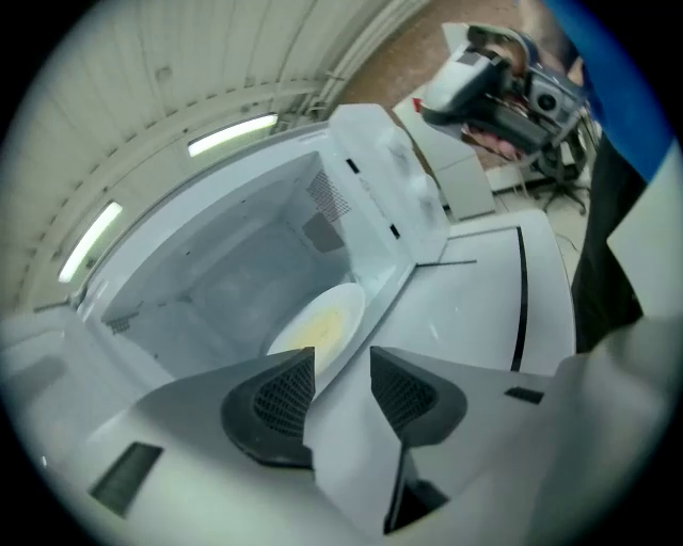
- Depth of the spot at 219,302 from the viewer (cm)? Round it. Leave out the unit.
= 29
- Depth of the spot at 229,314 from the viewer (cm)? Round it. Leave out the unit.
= 30
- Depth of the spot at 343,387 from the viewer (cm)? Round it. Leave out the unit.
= 15
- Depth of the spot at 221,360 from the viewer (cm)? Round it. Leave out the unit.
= 25
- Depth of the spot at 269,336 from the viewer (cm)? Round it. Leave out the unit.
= 34
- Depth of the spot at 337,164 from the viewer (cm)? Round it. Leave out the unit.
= 17
